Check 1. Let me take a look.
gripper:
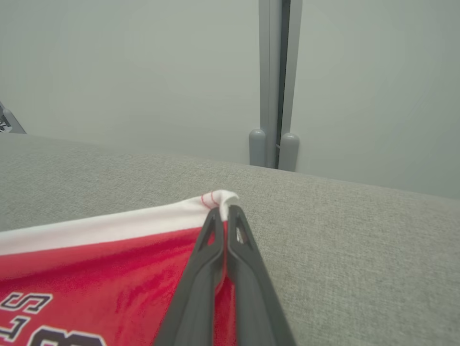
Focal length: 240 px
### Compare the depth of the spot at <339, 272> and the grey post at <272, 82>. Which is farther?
The grey post at <272, 82>

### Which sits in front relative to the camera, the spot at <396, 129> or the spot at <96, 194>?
The spot at <96, 194>

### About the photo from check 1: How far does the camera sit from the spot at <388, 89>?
40.8 centimeters

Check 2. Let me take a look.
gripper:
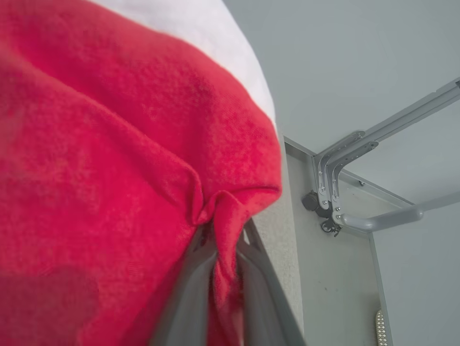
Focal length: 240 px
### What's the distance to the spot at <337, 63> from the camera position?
58.7 centimeters

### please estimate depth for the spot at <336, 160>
83.0 centimeters

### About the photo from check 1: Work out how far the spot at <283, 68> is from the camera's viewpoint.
46.9 centimeters

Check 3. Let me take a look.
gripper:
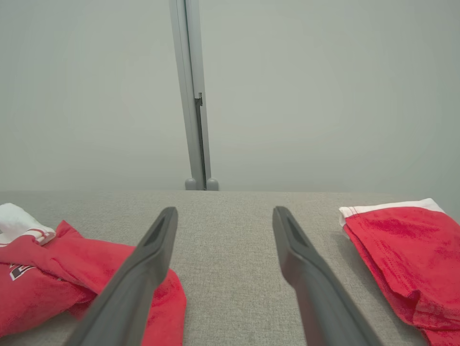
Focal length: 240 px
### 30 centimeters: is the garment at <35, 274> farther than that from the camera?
No

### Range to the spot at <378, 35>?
58.4 centimeters

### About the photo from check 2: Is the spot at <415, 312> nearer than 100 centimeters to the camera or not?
Yes

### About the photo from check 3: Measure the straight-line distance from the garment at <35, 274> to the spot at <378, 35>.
77.0 centimeters

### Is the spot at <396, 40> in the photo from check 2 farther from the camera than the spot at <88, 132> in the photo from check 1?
No

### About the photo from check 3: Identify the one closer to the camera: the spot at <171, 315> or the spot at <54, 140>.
The spot at <171, 315>

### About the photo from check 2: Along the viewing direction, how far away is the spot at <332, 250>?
76.5 centimeters

